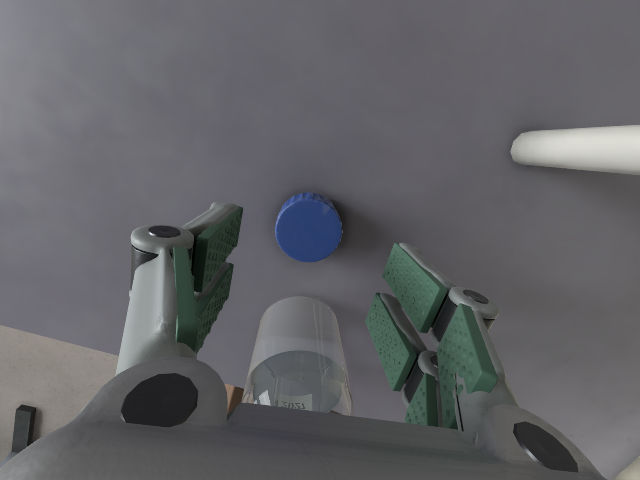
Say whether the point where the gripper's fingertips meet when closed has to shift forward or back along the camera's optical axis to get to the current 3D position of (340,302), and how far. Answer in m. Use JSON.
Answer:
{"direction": "forward", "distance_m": 0.112}

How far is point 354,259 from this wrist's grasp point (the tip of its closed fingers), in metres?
0.104

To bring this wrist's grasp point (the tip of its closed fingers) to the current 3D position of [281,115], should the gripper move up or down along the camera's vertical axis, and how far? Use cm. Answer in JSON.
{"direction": "up", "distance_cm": 10.6}

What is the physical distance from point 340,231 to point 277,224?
1.74 inches

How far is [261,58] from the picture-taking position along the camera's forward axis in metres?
0.174

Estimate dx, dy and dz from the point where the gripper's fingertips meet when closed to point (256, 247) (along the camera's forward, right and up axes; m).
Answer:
(0.090, -0.047, 0.014)

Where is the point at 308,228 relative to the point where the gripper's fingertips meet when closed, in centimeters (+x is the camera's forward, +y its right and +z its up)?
(6.0, -0.4, 2.8)

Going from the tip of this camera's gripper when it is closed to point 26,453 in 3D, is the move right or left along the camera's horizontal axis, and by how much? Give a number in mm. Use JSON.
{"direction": "left", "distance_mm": 23}

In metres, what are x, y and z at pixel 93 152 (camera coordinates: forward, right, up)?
(0.186, -0.157, 0.061)

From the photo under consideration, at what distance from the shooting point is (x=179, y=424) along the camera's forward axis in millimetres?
31

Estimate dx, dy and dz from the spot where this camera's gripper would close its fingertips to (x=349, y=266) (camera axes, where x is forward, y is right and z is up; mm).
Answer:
(100, 30, -3)

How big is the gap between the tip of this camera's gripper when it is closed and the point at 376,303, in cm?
4.0

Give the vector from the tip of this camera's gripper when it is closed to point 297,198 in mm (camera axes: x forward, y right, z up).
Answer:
(64, -12, 50)

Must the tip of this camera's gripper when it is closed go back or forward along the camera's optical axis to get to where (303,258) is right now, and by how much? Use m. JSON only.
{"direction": "forward", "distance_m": 0.067}

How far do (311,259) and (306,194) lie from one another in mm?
48

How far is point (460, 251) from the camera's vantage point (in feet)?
0.753

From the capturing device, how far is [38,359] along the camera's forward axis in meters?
1.282

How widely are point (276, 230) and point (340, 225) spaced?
45 millimetres

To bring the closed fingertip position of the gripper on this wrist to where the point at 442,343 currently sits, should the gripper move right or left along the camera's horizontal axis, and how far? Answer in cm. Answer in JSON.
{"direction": "right", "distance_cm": 4.4}

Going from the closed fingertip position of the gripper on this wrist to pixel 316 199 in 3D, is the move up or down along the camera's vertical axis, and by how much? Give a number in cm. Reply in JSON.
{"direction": "up", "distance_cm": 4.8}
